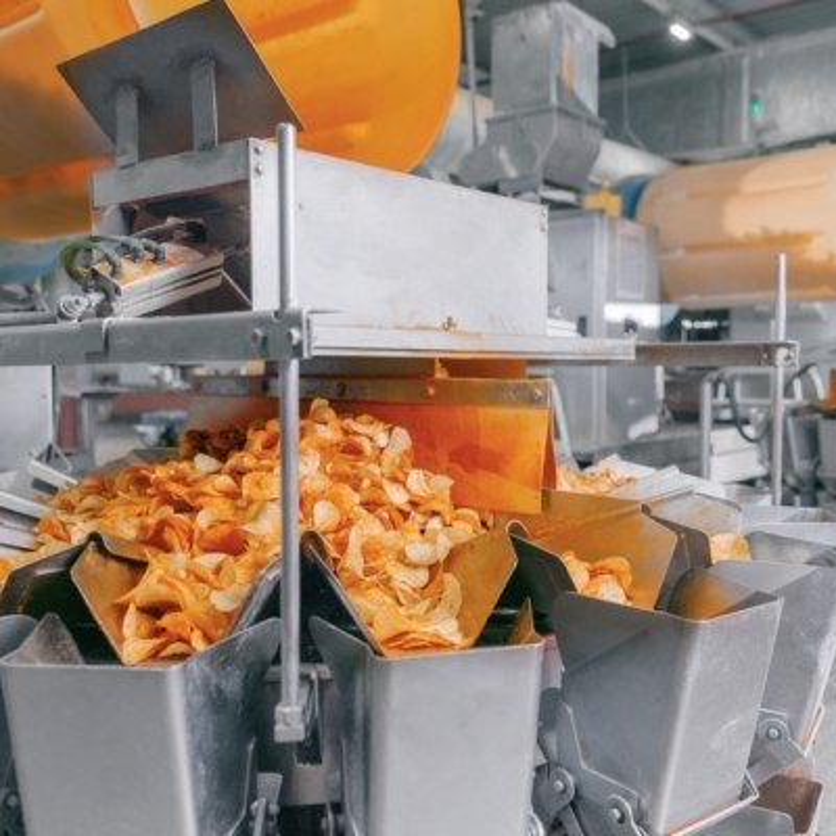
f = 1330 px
What distance separates the pile of potato chips at 241,529 from the camera? No need to be exact. Use a full sentence. In camera coordinates, the pile of potato chips at 241,529 has a depth of 6 feet.
please estimate depth for the metal weighing bucket at 797,638
No need to be exact. Use a full sentence. Seen from the camera, the metal weighing bucket at 797,638 lies at a depth of 6 feet.
The vertical support pole at 287,471 is how far from the camera? No need to be exact. Use a full sentence. Seen from the camera, the vertical support pole at 287,471 lies at a depth of 5 feet.
what is distance between the vertical support pole at 287,471 and the pile of potato chips at 241,529
No need to be exact. Reply in plain English. Straight-line distance, the vertical support pole at 287,471 to the pile of potato chips at 241,529: 1 foot.
Pick the farther one: pixel 360,538 or pixel 460,711. Use a full sentence. As for pixel 360,538 and pixel 460,711, the farther away is pixel 360,538.
Distance of pixel 803,575 from camera < 10 feet? yes
